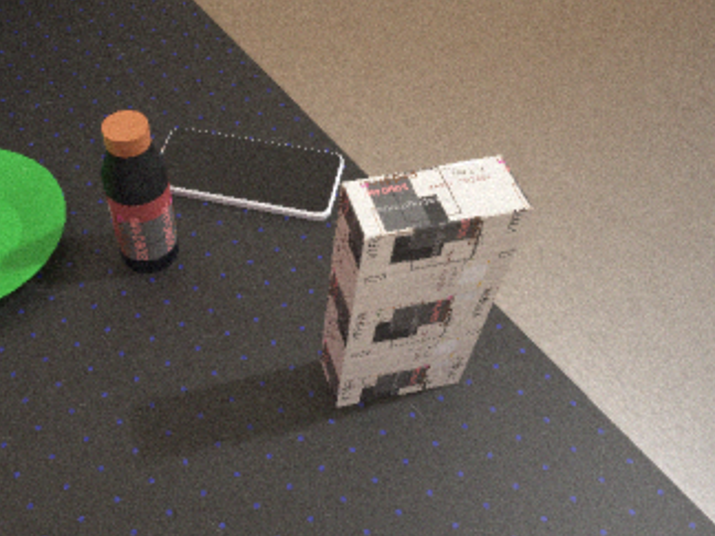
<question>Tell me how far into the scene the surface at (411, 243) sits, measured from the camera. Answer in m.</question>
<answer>roughly 0.365 meters</answer>
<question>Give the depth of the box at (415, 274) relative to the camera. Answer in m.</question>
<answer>roughly 0.387 meters</answer>
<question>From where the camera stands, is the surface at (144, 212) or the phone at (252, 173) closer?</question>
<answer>the surface at (144, 212)</answer>
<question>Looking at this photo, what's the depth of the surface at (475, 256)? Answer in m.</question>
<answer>roughly 0.391 meters</answer>
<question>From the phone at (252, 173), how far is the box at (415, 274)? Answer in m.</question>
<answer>roughly 0.257 meters</answer>
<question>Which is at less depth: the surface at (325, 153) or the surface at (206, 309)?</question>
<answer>the surface at (206, 309)</answer>
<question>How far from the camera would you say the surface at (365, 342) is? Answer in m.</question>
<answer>roughly 0.426 meters</answer>
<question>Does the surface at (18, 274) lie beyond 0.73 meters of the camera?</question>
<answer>no</answer>
